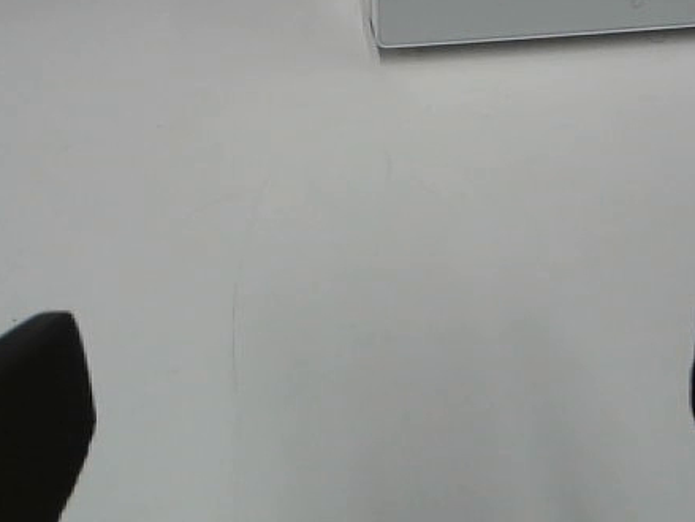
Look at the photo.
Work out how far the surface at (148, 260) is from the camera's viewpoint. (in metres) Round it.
0.45
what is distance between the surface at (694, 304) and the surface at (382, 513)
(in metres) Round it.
0.20
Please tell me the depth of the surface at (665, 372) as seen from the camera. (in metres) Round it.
0.40
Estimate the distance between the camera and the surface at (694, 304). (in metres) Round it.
0.42
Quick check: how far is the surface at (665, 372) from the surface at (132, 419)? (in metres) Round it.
0.27
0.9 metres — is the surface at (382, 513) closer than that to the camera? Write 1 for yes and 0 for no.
1
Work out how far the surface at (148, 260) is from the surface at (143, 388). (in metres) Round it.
0.08
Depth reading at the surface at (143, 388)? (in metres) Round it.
0.41
